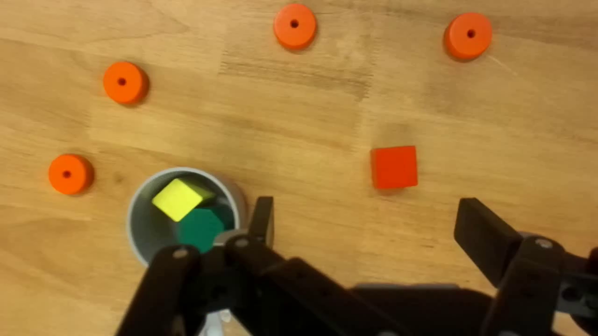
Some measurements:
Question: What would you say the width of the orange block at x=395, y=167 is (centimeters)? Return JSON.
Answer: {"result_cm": 3.6}

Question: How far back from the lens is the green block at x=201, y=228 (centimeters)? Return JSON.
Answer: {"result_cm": 27.2}

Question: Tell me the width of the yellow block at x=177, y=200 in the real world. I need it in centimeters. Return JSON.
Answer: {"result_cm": 3.4}

